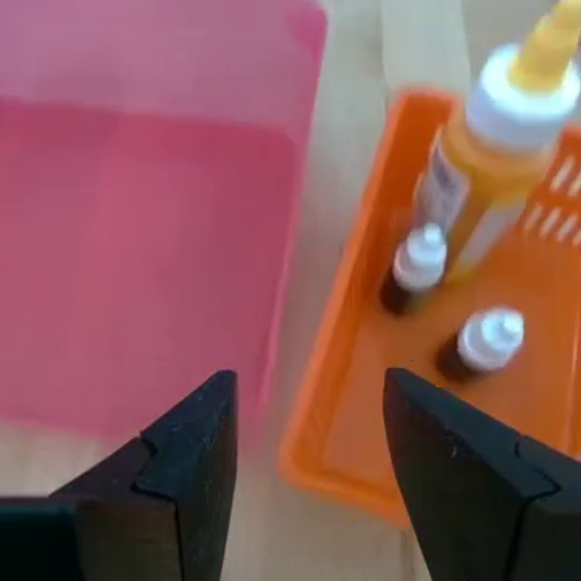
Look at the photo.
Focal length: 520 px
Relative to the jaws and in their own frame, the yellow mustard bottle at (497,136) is 6 cm right, 5 cm up and 6 cm forward.
